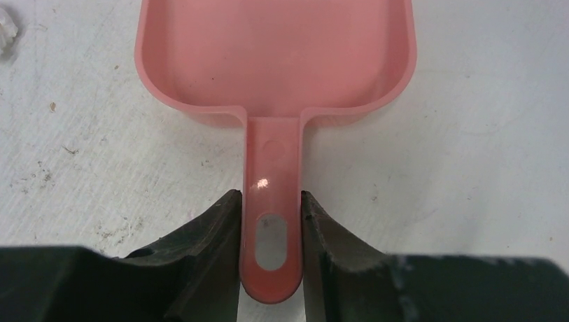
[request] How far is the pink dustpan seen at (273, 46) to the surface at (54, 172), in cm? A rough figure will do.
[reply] 14
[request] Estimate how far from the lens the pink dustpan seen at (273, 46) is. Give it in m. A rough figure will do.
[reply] 0.17
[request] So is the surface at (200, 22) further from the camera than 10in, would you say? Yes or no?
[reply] No.
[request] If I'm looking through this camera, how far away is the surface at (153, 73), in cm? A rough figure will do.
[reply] 15
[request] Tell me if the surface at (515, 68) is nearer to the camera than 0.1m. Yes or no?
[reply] No.
